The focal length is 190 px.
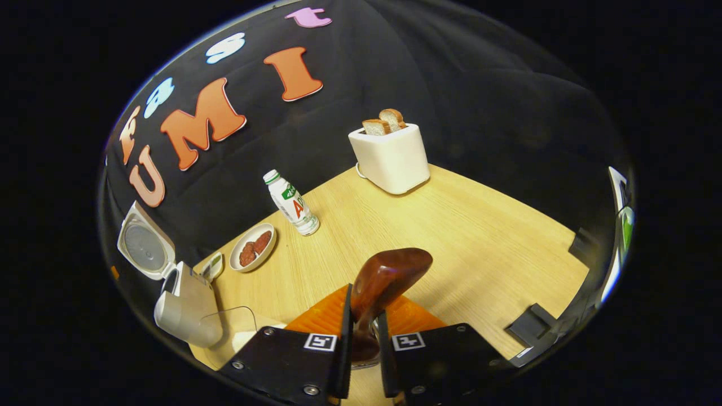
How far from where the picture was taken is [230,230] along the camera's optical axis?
2.128ft

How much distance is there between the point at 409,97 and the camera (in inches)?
24.58

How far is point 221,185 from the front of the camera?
0.550 meters

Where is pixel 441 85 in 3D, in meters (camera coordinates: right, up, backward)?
(0.321, 0.562, -0.528)

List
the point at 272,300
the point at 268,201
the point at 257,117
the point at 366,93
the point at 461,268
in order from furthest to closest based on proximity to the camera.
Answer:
1. the point at 268,201
2. the point at 366,93
3. the point at 257,117
4. the point at 272,300
5. the point at 461,268

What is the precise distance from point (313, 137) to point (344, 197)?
0.969 ft

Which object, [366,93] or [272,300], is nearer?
[272,300]

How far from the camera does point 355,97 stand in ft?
1.872

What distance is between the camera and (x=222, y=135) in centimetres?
45.8

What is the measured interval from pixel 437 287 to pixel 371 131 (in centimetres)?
38.2

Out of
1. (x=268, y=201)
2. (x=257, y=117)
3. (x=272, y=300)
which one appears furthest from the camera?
(x=268, y=201)

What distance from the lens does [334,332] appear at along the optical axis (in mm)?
74

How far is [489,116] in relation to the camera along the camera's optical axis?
0.457 m

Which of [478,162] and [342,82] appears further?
[478,162]

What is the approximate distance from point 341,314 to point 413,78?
0.890 metres

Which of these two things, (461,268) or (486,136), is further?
(486,136)

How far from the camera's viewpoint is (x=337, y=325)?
0.081 m

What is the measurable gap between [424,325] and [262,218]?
0.763 m

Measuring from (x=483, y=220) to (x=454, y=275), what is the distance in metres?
0.133

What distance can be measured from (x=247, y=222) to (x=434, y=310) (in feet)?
2.510

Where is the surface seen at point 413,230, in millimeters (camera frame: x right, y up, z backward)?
(96, -50, -331)

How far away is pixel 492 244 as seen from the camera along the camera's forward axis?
9.16 inches

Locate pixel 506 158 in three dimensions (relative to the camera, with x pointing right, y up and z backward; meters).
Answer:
(0.550, 0.212, -0.504)
